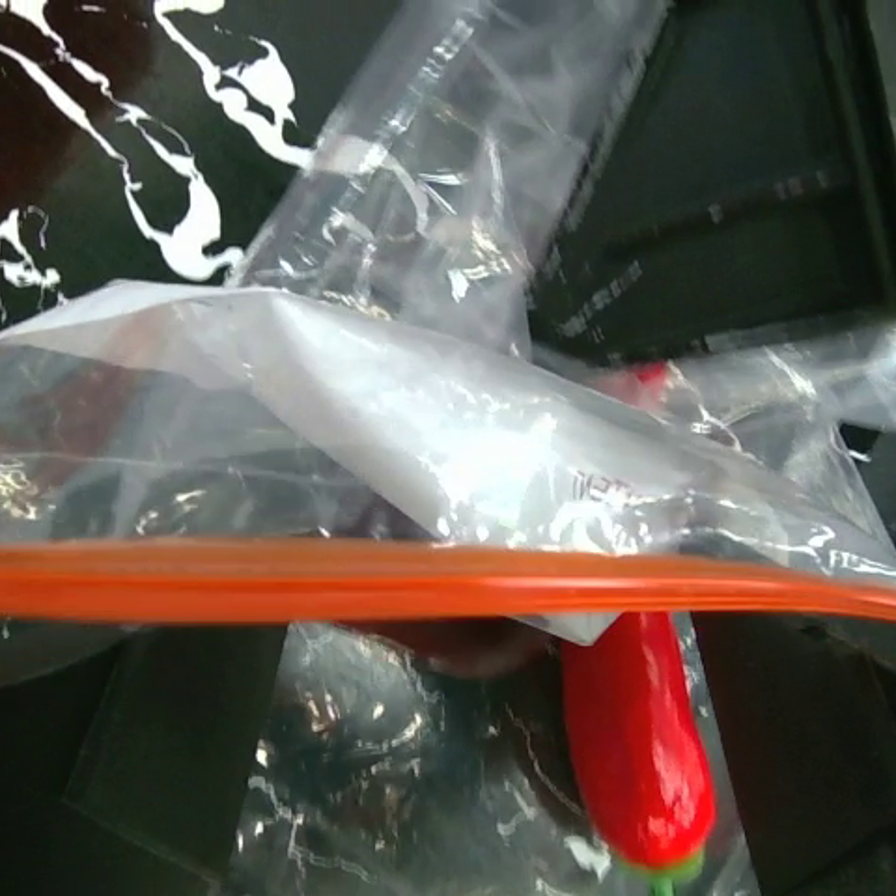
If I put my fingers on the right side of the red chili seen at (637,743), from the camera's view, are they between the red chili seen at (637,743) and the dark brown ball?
No
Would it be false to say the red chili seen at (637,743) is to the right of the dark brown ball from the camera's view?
No
